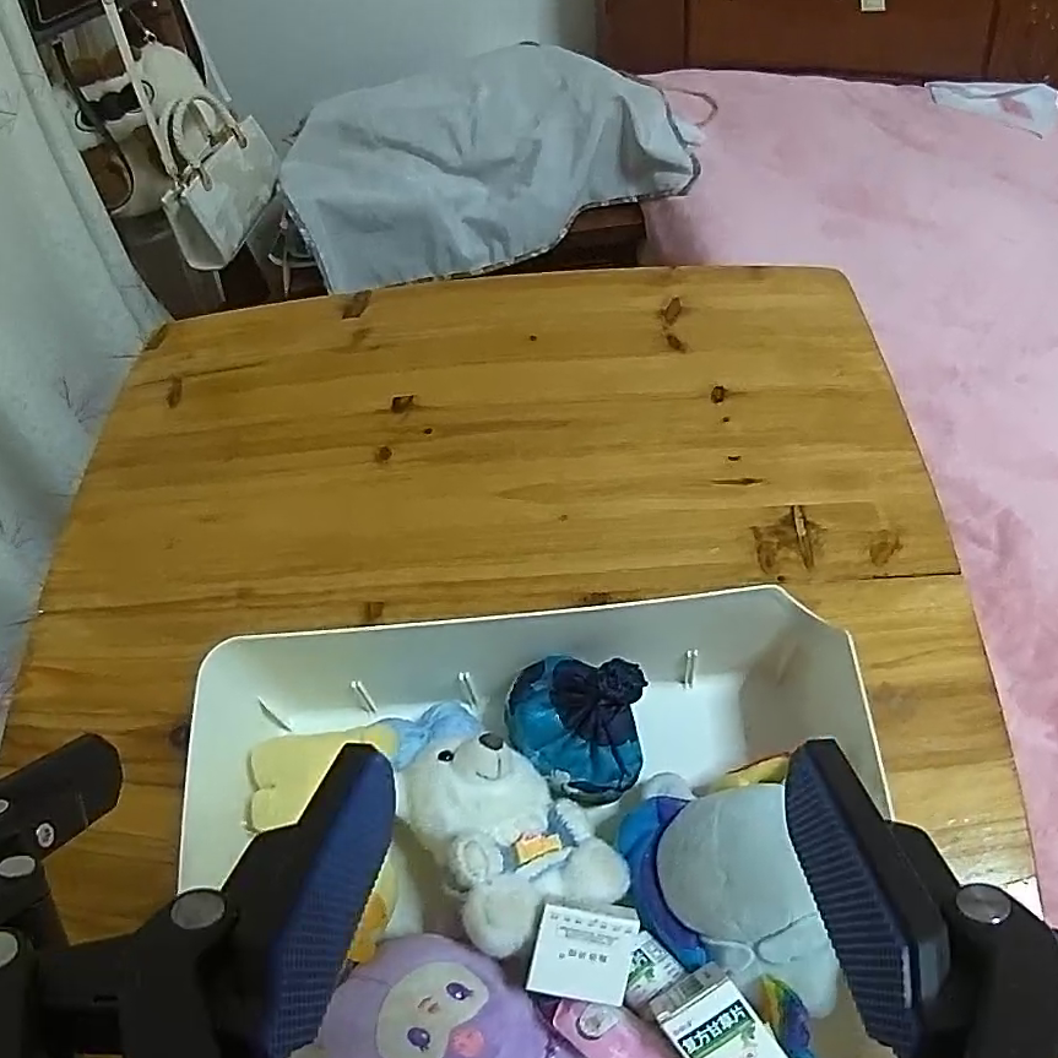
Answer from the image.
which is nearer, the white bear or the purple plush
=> the purple plush
